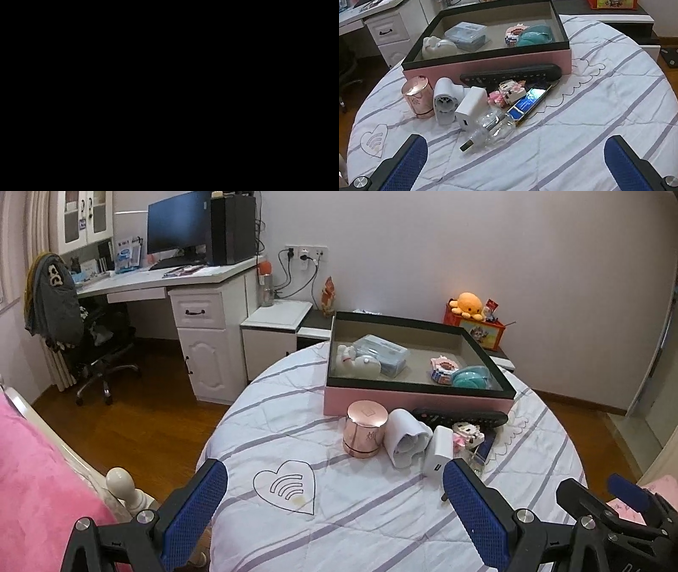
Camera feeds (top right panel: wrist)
Relative to the camera, the rose-gold jar at (418, 96) sits at a depth of 28 centimeters.
Measured across, the pink block toy at (506, 92) comes to 3 centimeters.
Lengthwise, the pink block toy at (506, 92) comes in at around 6 centimeters.
The estimated distance from the black remote at (509, 74) to the rose-gold jar at (418, 96) is 13 centimeters.
